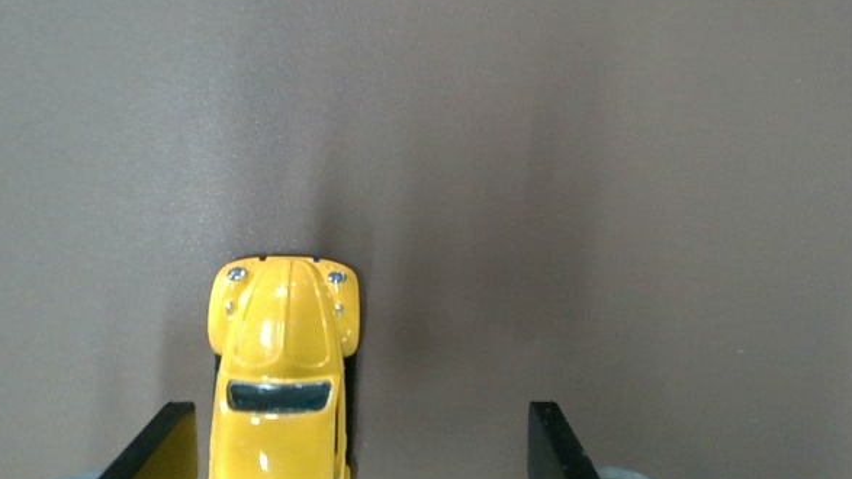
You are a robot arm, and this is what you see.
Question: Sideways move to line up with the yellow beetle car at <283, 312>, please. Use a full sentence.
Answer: Centering the tool tip on the yellow beetle car at <283, 312> calls for a sideways translation of 2.4 cm left.

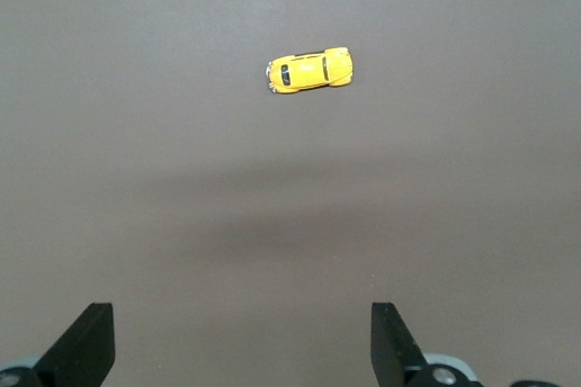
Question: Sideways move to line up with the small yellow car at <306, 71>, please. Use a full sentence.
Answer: Centering the tool tip on the small yellow car at <306, 71> calls for a sideways translation of 5.4 cm right.

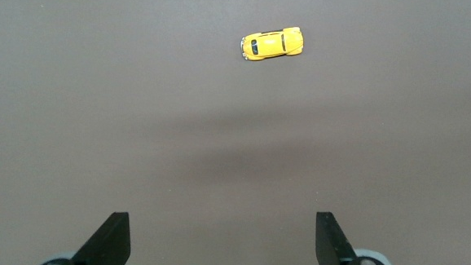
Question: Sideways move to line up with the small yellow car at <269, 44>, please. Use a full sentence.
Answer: Centering the tool tip on the small yellow car at <269, 44> calls for a sideways translation of 5.4 cm right.

